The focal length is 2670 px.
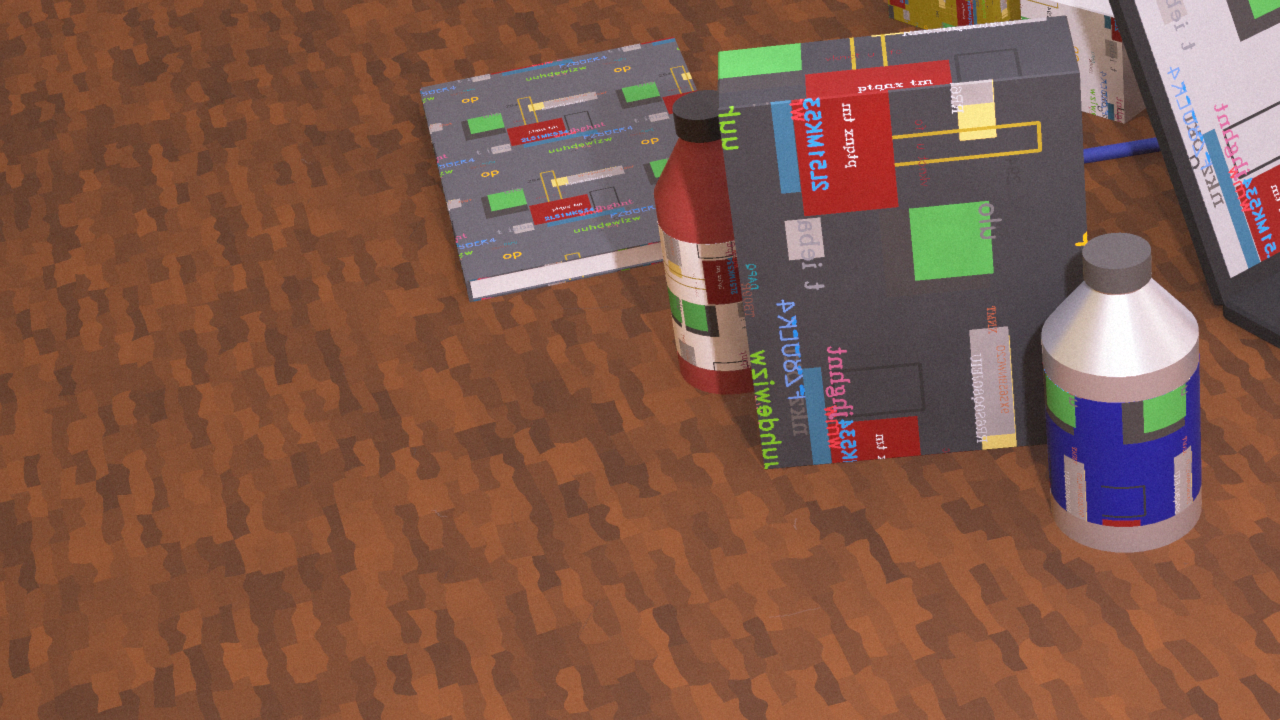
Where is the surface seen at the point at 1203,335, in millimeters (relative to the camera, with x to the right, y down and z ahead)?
(288, -13, 1366)

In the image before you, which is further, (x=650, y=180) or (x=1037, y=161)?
(x=650, y=180)

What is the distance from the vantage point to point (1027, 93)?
1198mm

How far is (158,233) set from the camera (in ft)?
5.236

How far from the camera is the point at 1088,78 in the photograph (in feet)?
5.098

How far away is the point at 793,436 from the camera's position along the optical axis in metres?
1.308

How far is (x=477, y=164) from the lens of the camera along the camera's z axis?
62.41 inches

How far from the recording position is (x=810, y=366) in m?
1.284

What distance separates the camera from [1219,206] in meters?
1.366

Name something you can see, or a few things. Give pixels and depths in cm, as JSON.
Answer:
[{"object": "box", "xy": [903, 234], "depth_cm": 124.2}, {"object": "bottle", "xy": [1122, 404], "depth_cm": 118.4}]

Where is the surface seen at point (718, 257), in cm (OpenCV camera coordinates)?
(3.9, -5.1, 133.1)

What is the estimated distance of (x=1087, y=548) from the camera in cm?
123.7

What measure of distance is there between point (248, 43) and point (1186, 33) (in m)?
0.697

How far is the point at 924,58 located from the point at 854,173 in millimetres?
61

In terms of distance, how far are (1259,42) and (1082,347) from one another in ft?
0.913

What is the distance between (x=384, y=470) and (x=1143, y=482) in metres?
0.390

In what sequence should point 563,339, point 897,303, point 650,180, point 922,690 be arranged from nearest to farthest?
point 922,690 < point 897,303 < point 563,339 < point 650,180

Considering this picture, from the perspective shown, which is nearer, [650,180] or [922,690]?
[922,690]
